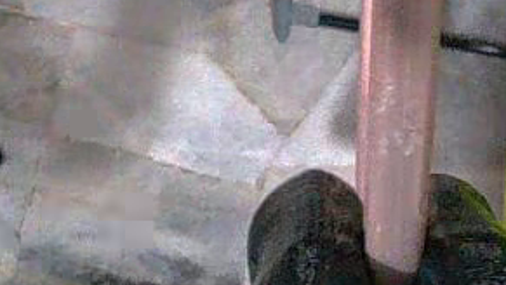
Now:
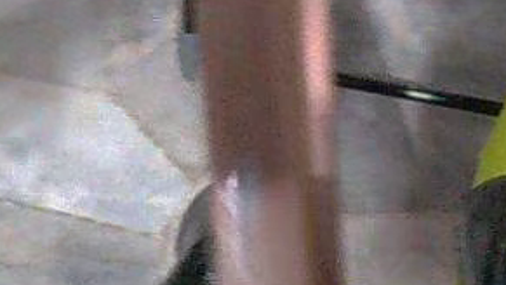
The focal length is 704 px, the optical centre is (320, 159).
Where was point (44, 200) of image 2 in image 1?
[150, 152]
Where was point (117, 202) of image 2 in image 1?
[215, 154]
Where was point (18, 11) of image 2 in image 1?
out of view
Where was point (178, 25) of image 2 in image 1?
out of view
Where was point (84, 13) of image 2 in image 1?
out of view
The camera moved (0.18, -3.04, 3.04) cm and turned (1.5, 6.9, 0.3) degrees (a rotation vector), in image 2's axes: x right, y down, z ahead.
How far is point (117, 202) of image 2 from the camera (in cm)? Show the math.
Match in image 1: (215, 154)
Lens distortion: small
Corrected for the turn = (215, 154) rotated by (-1.5, -6.9, -0.3) degrees = (126, 173)
Shift in y = 173 - 202 = -29 px
Pixels from centre = 173 - 159 = 14 px
Depth = (focal length · move down - pixels from centre · move ahead) / shift = (704 · (-3.04) - 14 · 3.04) / (-29) = (-2140.16 - 42.56) / (-29) = -2182.72 / (-29) = 75.3 cm
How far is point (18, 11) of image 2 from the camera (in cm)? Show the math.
Match in image 1: out of view, so can't triangulate
Depth ≈ 82.8 cm
